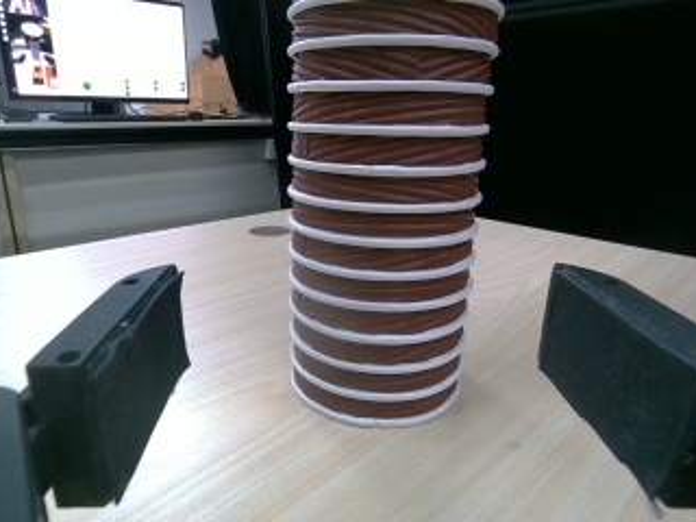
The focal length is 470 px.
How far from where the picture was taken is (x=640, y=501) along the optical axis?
0.583ft

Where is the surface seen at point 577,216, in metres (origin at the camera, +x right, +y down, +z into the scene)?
(0.337, -0.066, 0.718)

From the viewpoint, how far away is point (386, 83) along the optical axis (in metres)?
0.167

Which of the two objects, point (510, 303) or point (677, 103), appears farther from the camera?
point (677, 103)

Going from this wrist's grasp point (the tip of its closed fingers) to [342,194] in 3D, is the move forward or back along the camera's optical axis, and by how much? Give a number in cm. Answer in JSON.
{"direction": "forward", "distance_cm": 7.3}

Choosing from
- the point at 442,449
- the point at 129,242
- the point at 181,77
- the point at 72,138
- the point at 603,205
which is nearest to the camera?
the point at 442,449

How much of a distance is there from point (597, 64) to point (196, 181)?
1.185 metres

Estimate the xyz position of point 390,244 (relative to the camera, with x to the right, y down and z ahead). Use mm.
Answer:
(16, -6, 184)

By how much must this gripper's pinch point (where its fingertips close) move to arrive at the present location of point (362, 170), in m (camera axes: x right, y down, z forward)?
(0.003, -0.040, 0.064)

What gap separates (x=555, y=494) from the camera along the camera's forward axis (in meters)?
0.179

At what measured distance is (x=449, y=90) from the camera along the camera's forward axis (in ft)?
0.567

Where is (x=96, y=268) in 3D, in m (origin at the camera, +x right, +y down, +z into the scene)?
(-0.224, 0.007, 0.403)

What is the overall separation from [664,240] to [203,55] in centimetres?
200.8

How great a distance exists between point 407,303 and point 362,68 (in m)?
0.092

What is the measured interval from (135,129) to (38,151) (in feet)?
0.847

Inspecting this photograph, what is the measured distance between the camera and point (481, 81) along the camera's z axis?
18.7cm

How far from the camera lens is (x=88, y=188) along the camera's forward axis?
1296mm

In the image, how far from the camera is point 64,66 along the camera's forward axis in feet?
4.661

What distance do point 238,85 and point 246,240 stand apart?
1568 millimetres

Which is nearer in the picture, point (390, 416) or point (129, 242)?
point (390, 416)

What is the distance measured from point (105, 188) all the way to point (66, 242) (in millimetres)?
192

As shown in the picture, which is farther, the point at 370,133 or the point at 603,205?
the point at 603,205

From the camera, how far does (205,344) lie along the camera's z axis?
27.9 cm

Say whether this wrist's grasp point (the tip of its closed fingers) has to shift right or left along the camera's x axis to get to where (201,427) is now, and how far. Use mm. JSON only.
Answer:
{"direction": "left", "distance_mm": 68}

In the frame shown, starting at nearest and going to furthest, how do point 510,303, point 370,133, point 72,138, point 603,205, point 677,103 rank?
point 370,133, point 510,303, point 677,103, point 603,205, point 72,138

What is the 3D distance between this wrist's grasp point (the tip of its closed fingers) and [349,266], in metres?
0.079

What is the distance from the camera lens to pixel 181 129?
134.8 centimetres
